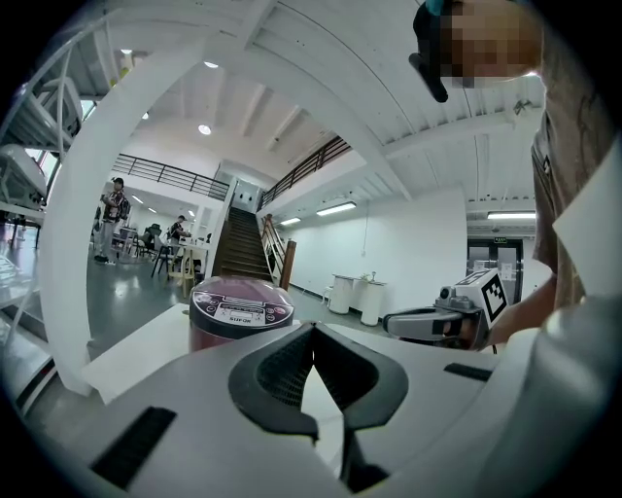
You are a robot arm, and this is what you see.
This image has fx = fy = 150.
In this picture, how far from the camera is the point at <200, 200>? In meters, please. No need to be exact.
4.98 m.
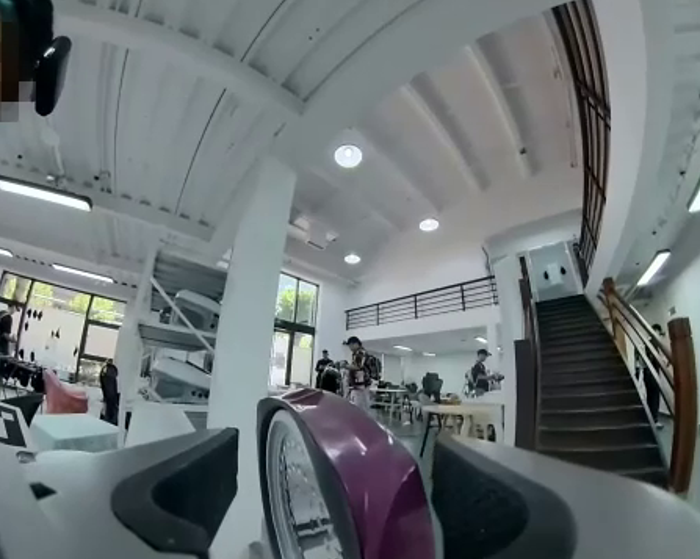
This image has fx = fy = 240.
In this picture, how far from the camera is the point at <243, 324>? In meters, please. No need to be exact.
1.13 m.
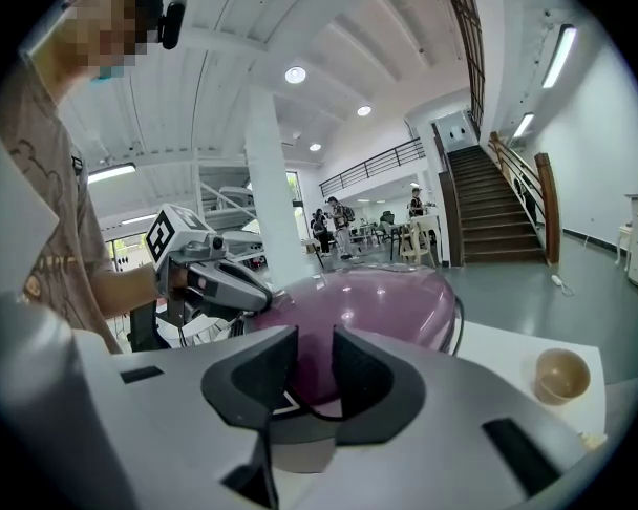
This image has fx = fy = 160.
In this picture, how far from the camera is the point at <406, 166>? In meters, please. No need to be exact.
5.05 m.
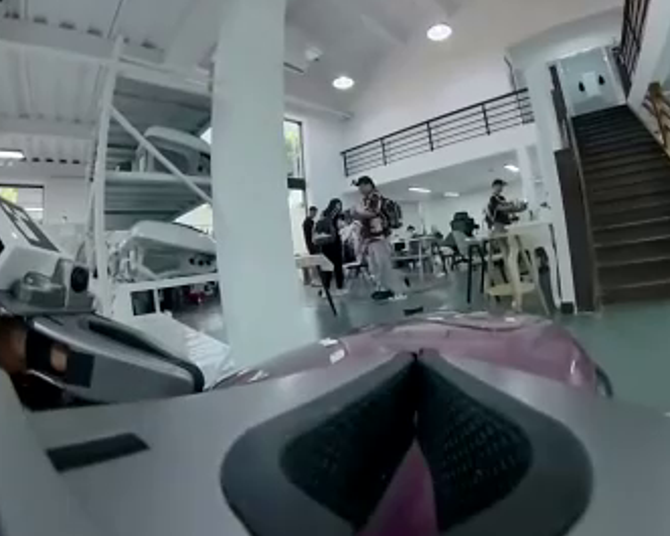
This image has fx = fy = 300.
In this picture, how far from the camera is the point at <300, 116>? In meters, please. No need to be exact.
7.76 m.
